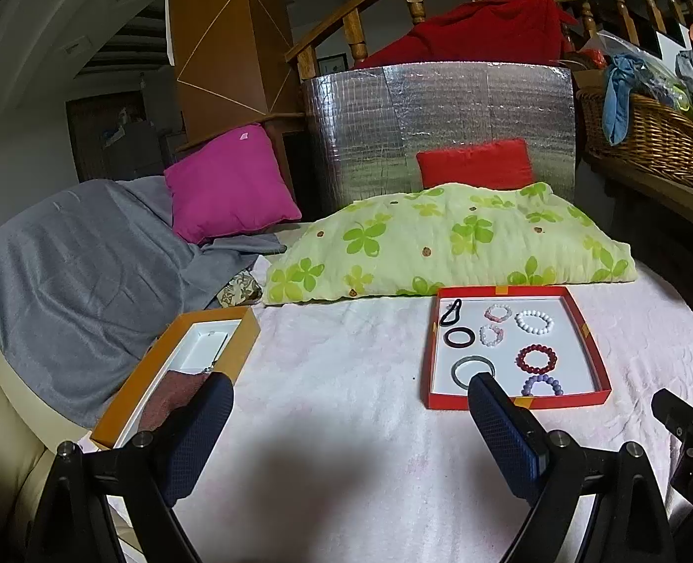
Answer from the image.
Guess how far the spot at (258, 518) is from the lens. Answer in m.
0.263 metres, roughly.
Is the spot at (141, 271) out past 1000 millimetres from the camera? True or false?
false
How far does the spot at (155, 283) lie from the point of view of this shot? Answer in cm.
Maybe 66.1 centimetres.
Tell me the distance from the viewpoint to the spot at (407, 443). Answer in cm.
Roughly 33.0 centimetres.
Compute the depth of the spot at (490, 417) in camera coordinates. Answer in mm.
It's about 89 millimetres away.
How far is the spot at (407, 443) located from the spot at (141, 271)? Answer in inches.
Close to 27.7 inches.
